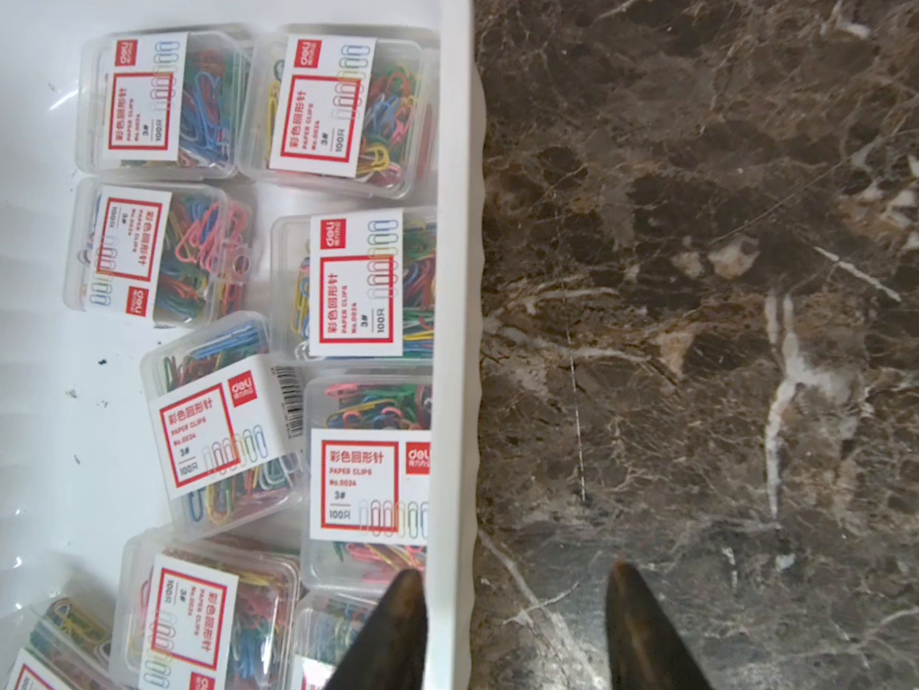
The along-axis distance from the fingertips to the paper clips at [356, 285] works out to 4 inches.
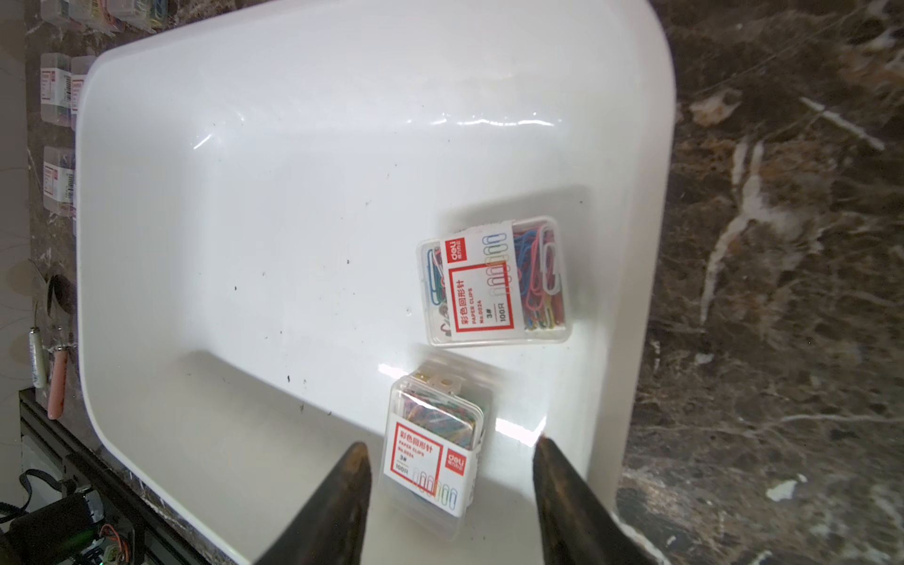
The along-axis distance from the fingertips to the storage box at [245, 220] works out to 7 inches.
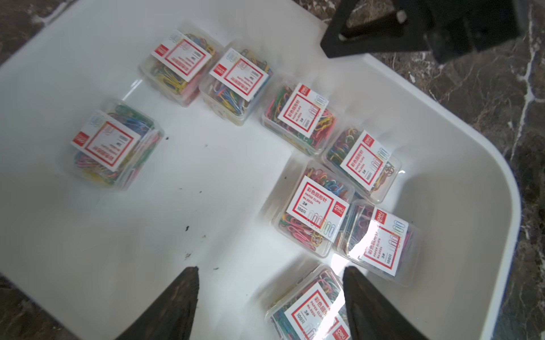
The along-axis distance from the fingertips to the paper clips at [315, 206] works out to 3 inches.
